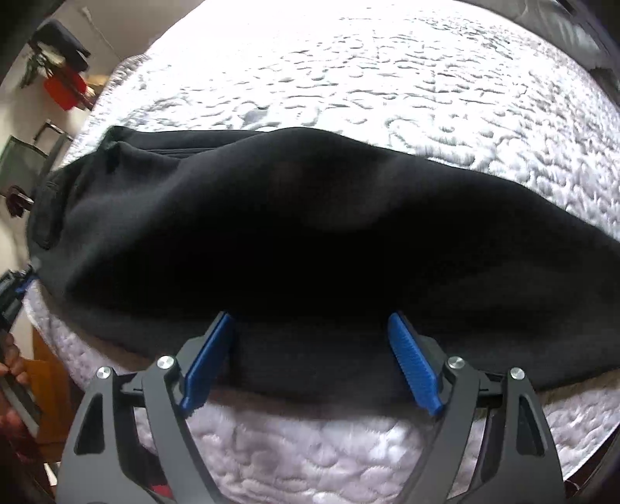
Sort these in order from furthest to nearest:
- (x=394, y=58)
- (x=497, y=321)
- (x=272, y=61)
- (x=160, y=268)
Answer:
(x=272, y=61) > (x=394, y=58) > (x=160, y=268) > (x=497, y=321)

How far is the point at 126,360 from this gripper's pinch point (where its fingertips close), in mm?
156

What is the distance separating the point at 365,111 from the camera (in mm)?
152

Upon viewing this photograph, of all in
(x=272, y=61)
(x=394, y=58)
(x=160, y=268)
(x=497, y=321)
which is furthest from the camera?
(x=272, y=61)

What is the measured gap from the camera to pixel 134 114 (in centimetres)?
23.7

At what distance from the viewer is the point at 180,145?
0.166 meters

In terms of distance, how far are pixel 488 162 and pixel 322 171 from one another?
122 mm

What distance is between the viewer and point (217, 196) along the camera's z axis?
109mm

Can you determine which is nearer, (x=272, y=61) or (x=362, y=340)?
(x=362, y=340)

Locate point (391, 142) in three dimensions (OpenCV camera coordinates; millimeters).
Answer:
(53, -75, 140)

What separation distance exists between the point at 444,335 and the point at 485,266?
0.041 meters

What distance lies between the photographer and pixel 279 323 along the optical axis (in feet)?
0.387

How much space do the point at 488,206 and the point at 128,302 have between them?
0.751 feet

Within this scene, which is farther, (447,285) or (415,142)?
(415,142)

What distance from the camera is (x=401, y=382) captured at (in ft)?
0.332

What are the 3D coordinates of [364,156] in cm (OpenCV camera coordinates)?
(2.6, -4.8, 10.8)

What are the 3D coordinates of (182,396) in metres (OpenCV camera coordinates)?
(-0.043, 0.047, 0.060)

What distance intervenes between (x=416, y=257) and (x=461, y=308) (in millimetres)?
37

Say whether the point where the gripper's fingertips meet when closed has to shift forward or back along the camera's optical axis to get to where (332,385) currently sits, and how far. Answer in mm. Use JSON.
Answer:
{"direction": "back", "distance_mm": 22}

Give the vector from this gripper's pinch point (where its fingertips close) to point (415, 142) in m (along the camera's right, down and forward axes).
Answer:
(0.069, -0.112, 0.007)

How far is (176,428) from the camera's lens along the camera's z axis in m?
0.044

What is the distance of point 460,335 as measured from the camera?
100 millimetres

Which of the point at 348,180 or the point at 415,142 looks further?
the point at 415,142

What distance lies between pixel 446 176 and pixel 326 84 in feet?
0.468

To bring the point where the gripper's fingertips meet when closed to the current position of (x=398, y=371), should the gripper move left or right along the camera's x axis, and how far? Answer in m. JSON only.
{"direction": "right", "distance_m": 0.042}

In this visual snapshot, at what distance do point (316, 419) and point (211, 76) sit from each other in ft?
1.188

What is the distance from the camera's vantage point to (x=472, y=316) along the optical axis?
99 mm
